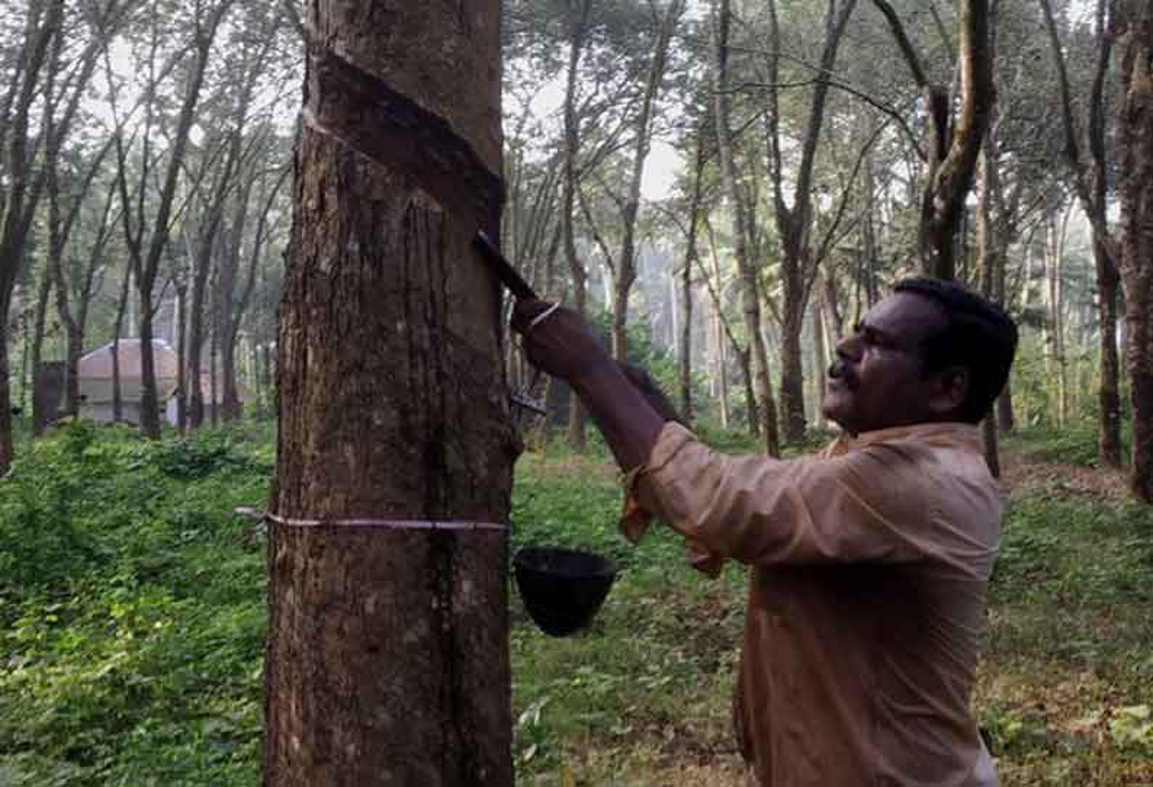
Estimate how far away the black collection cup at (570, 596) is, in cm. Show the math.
Opposite edges: (513, 572), (616, 572)
Physical size ≈ 19.1 cm
Size in pixels = 616 − 513 = 103 px
Focal length ≈ 1060 px
Distance from the camera = focal length × physical size ÷ size in pixels = 1060 × 19.1 ÷ 103 = 196.6 cm
